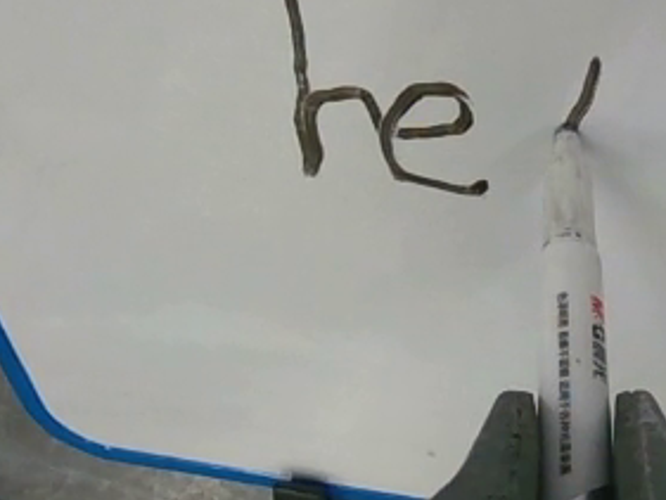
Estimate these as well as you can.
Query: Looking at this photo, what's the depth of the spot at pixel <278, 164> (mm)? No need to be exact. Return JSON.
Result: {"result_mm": 205}
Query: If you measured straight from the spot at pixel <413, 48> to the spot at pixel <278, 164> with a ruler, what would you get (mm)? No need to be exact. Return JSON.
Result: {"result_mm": 41}
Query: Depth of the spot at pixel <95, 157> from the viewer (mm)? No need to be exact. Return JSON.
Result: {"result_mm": 220}
